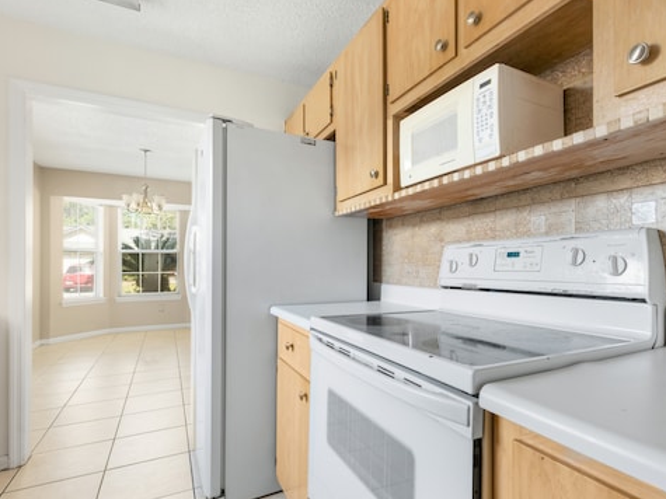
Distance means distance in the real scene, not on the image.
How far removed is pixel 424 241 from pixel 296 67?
1658 millimetres

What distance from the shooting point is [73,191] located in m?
5.67

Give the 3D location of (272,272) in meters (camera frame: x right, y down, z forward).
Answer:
(-0.28, 0.11, 1.86)

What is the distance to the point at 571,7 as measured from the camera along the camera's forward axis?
838 mm

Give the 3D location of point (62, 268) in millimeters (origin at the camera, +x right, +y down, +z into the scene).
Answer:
(-3652, 270, 5578)

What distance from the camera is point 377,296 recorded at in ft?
6.88

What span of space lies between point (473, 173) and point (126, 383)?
3.67 m

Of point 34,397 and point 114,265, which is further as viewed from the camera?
point 114,265

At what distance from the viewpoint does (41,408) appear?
3017 millimetres

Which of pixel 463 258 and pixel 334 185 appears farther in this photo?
pixel 334 185

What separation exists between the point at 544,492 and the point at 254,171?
165 cm

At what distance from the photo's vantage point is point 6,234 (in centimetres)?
229

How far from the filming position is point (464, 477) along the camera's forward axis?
62cm

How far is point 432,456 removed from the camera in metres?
0.70

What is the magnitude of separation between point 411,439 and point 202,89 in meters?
2.64

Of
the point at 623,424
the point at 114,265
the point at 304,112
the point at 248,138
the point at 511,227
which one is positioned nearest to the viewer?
the point at 623,424

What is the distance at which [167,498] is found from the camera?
72.2 inches

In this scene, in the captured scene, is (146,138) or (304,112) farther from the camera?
(146,138)

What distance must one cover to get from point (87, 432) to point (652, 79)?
326cm

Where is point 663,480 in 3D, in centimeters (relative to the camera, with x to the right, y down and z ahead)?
(35, 24, 36)

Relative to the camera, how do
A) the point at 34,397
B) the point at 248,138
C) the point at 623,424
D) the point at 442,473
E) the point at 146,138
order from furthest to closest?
the point at 146,138 > the point at 34,397 > the point at 248,138 > the point at 442,473 > the point at 623,424

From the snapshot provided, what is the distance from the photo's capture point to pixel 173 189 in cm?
635

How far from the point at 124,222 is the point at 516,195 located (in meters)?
6.25
